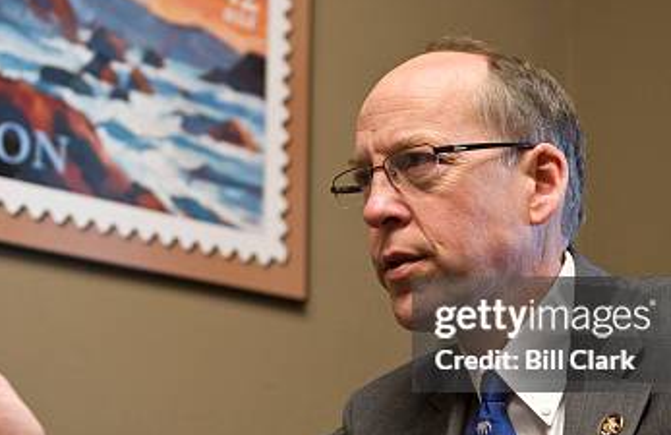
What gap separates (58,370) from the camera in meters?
2.48

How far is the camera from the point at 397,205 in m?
1.90

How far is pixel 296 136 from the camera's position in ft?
9.52

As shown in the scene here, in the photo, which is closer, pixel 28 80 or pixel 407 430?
pixel 407 430

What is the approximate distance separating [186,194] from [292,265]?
287 mm

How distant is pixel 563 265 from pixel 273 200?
975 mm

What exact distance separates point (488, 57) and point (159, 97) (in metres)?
0.89

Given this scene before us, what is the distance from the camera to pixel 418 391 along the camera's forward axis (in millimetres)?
1984

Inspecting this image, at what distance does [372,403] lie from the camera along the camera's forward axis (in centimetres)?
203

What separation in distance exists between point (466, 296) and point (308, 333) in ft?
3.32

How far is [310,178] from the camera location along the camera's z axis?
2927 mm

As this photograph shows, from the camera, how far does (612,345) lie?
175cm

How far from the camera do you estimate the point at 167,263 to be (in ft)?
8.63

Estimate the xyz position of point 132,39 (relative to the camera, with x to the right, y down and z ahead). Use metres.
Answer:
(-0.39, -0.35, 2.68)

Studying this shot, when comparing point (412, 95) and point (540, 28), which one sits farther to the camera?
point (540, 28)

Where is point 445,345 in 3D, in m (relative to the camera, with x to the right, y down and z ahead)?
(0.15, 0.18, 1.95)

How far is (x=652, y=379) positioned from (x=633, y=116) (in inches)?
69.8

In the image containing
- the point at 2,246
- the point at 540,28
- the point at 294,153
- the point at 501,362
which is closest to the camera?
the point at 501,362

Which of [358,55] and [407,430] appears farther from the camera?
[358,55]

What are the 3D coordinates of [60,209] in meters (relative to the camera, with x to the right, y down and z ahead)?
(-0.50, -0.01, 2.50)

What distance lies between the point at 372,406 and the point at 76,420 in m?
0.70

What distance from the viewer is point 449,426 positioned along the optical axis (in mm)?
1865

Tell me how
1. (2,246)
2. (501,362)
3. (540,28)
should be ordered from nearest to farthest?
(501,362)
(2,246)
(540,28)
